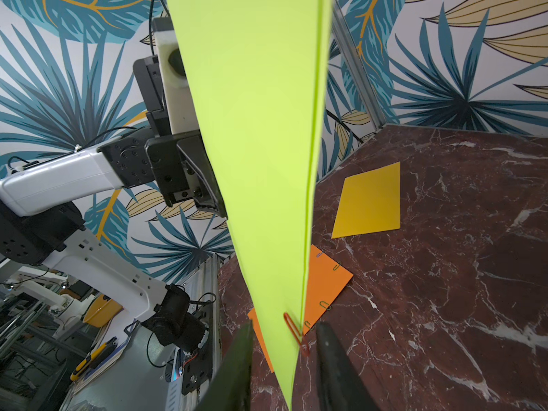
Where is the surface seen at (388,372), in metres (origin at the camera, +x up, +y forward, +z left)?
(-0.202, 0.297, -0.149)

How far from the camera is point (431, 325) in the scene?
0.302 m

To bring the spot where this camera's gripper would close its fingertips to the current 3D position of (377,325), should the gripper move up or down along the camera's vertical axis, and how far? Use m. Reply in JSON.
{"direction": "down", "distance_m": 0.119}

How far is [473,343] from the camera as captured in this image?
265mm

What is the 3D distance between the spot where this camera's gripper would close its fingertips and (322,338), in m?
0.020

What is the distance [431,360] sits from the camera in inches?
10.93

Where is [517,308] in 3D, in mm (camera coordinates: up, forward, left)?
(-112, 260, -286)

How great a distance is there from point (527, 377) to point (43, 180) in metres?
0.606

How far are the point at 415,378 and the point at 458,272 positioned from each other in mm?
150

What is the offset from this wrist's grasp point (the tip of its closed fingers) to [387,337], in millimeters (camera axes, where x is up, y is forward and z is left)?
(-125, 228, -157)

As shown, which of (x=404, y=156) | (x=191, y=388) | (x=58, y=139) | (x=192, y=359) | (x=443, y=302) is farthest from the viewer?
(x=58, y=139)

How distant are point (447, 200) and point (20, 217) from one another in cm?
68.8

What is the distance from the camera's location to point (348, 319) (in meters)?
0.378

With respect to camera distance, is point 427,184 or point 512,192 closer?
point 512,192

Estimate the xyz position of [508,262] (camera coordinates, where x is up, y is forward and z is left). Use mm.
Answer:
(-70, 295, -312)

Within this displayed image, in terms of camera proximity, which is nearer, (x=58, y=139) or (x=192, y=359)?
(x=192, y=359)

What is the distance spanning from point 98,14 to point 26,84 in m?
0.231

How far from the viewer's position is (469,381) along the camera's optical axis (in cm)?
24.7

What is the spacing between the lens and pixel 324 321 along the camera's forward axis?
0.402m

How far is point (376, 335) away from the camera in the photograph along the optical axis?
0.334 m

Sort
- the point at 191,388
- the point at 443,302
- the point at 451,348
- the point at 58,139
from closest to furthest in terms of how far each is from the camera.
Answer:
the point at 451,348 < the point at 443,302 < the point at 191,388 < the point at 58,139

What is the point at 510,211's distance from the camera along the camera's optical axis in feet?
1.096

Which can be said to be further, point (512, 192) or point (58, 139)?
point (58, 139)

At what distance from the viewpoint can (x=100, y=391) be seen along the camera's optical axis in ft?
2.169

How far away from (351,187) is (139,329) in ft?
2.566

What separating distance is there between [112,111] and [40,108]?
0.154m

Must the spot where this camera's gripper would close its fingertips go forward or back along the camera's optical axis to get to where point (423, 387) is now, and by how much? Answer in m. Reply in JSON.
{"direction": "forward", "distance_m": 0.170}
